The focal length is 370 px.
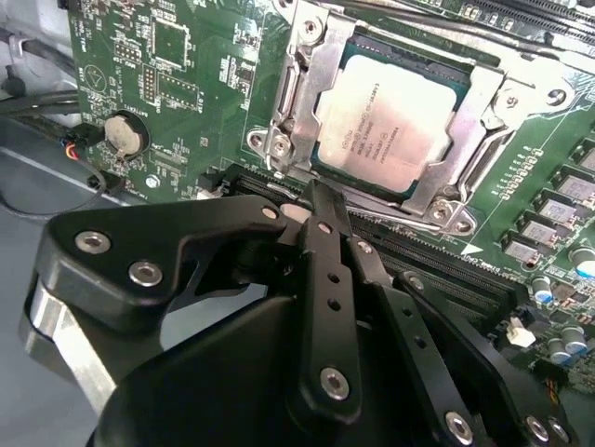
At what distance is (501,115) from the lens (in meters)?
0.121

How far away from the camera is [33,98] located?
203 millimetres

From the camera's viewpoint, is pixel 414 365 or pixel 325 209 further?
pixel 325 209

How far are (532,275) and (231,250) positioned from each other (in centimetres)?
13.1

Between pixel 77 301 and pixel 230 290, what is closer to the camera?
pixel 77 301

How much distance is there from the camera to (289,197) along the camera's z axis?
17.1cm

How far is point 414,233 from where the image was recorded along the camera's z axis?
0.164 meters

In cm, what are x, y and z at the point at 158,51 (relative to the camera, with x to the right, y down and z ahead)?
(-5.9, -7.3, 15.6)

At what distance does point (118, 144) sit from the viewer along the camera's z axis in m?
0.185

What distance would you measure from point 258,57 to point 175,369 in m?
0.121

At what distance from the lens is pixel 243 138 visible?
0.545ft

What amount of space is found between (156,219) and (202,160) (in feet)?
0.328

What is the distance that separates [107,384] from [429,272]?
0.142m

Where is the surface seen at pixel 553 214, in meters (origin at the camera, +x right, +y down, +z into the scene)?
(0.094, -0.003, 0.132)

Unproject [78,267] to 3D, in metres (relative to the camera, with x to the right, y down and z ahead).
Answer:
(-0.039, 0.008, 0.066)

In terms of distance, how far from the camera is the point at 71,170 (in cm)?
21.4

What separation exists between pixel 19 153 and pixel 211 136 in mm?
132

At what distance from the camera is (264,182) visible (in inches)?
6.76

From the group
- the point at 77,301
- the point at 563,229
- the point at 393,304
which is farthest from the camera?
the point at 563,229

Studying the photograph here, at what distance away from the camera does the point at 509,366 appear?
3.66 inches

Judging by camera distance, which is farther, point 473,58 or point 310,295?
point 473,58

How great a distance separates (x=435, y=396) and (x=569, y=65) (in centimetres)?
10.8

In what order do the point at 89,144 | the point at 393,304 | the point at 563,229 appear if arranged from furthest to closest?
the point at 89,144 → the point at 563,229 → the point at 393,304
